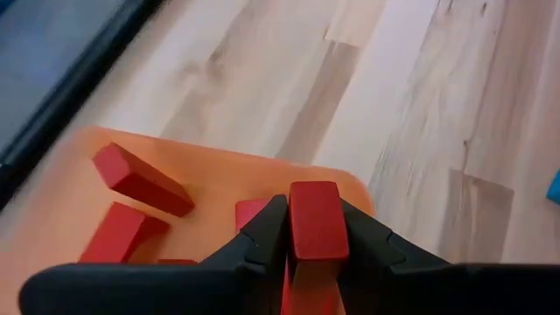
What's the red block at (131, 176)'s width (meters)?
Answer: about 0.021 m
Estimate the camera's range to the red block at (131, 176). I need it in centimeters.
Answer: about 14.9 cm
